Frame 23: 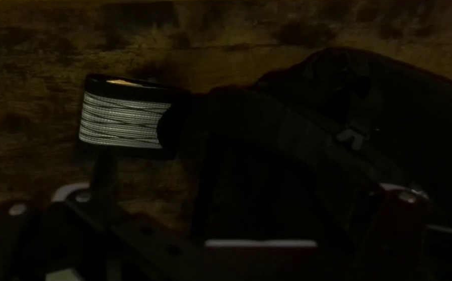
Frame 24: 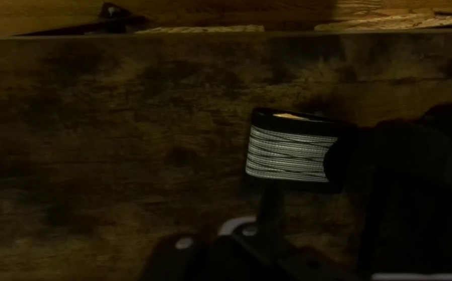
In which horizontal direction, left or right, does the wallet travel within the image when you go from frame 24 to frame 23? left
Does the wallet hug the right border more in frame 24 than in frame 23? yes
